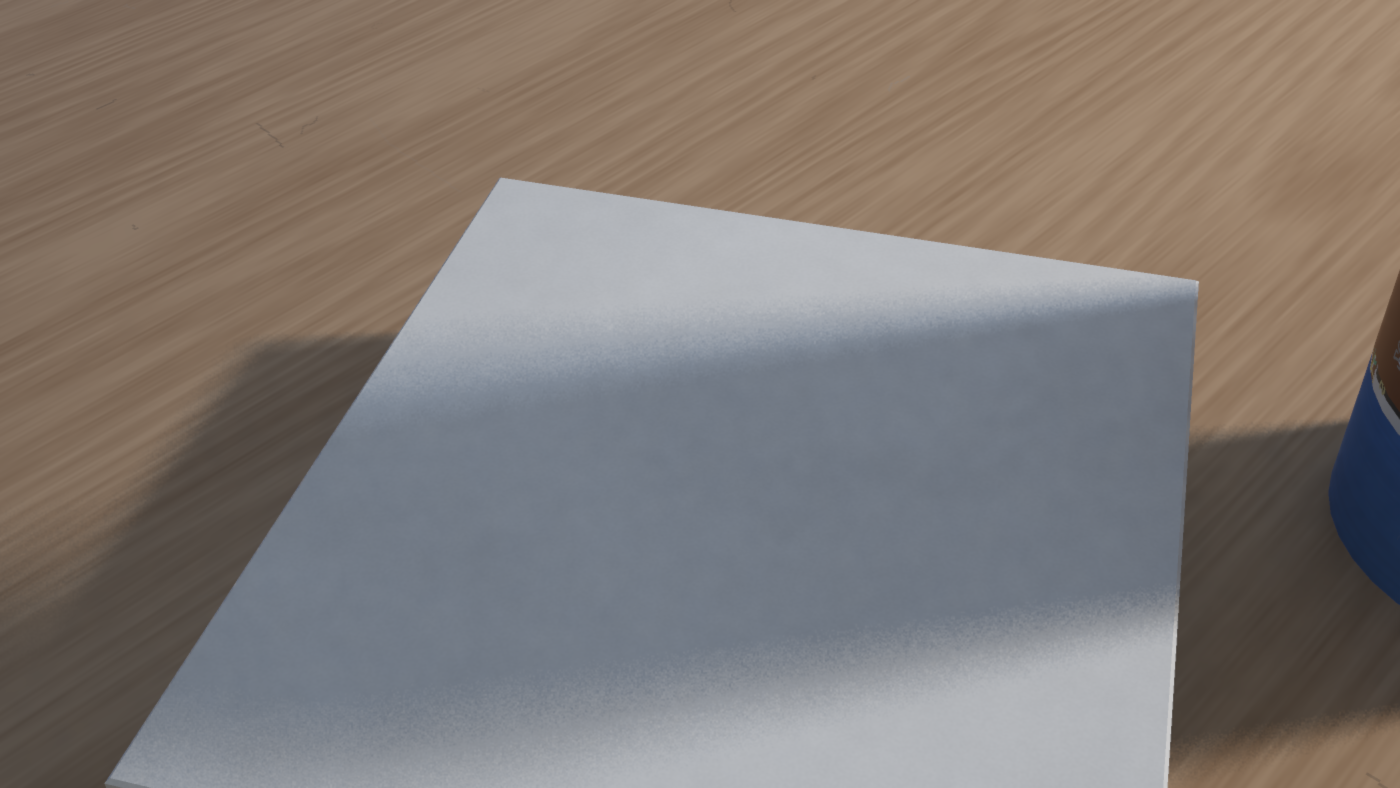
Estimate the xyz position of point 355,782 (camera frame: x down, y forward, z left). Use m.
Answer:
(0.067, 0.283, 0.059)

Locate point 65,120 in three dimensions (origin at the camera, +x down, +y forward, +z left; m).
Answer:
(-0.091, 0.544, 0.210)

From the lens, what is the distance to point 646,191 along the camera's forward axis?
51.1 centimetres

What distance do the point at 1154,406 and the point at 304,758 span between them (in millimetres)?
192

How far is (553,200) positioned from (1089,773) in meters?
0.206

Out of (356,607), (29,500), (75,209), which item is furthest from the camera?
(75,209)

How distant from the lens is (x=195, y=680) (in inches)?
11.82

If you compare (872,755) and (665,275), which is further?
(665,275)

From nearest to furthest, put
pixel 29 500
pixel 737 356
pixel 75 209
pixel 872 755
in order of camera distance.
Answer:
1. pixel 872 755
2. pixel 737 356
3. pixel 29 500
4. pixel 75 209

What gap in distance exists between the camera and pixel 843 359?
1.213 feet

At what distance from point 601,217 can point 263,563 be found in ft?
0.439

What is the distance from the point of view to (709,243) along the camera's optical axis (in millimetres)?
404

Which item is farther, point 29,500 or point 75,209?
point 75,209

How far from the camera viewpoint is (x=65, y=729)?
35.4 cm

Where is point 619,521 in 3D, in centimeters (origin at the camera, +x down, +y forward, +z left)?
(2.6, 33.1, 1.6)

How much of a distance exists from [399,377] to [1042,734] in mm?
161

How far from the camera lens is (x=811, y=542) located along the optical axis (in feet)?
1.071

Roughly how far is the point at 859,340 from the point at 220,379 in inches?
7.05

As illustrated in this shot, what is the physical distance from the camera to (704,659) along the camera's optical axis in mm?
304

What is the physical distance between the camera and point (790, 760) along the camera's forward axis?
0.939 ft

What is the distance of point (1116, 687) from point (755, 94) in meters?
0.305

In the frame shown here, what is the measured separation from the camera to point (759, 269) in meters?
0.396
